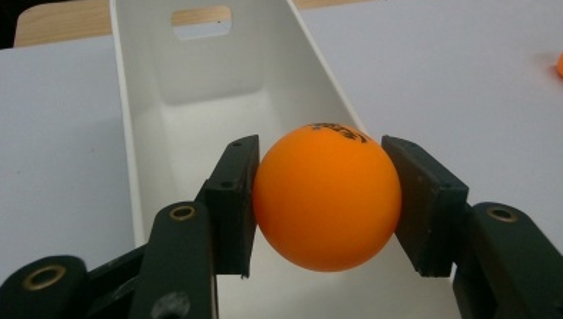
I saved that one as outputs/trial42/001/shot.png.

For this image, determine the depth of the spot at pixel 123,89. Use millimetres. 138
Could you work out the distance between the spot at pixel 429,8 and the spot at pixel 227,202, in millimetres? 398
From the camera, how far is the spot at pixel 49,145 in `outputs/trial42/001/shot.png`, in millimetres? 232
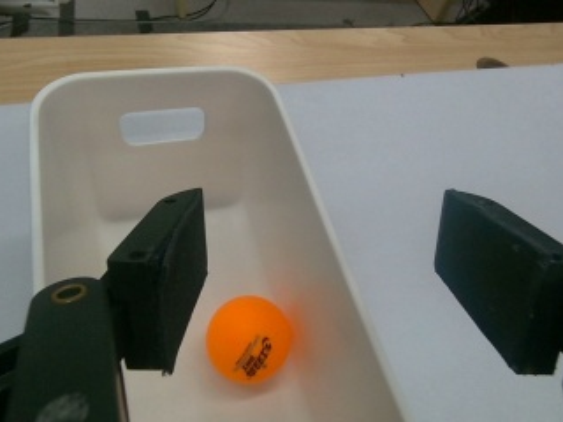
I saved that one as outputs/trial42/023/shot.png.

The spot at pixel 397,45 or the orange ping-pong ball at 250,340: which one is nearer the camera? orange ping-pong ball at 250,340
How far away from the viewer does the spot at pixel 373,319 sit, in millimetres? 229
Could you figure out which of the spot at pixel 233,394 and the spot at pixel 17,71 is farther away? spot at pixel 17,71
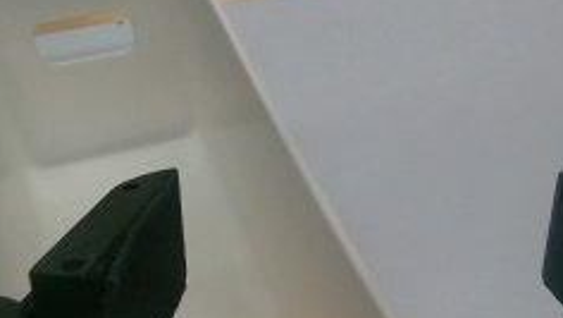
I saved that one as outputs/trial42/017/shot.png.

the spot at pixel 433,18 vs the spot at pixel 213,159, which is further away spot at pixel 433,18
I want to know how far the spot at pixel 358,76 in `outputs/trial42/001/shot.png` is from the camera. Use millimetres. 295
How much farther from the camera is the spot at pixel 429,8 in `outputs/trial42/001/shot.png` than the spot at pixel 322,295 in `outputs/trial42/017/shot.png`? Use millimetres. 193
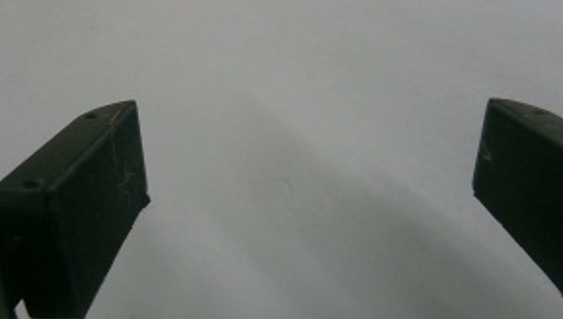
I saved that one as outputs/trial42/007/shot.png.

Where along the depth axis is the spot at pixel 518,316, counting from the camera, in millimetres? 113
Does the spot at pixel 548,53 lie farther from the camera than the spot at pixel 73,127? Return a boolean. true
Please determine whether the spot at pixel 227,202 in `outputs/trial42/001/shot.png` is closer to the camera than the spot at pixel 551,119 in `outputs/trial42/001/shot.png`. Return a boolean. true
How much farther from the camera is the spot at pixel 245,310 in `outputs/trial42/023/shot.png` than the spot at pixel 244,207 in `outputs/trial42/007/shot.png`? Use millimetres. 43
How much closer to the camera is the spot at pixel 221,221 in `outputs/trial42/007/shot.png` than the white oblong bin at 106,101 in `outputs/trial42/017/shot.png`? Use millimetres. 120
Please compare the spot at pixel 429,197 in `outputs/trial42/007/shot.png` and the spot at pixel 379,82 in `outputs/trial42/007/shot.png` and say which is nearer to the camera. spot at pixel 429,197 in `outputs/trial42/007/shot.png`
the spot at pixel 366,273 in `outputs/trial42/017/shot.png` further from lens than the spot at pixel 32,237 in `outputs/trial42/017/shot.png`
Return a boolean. false
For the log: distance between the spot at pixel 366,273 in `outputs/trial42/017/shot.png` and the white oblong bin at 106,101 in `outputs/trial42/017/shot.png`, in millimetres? 173
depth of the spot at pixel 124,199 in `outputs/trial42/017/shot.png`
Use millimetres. 86
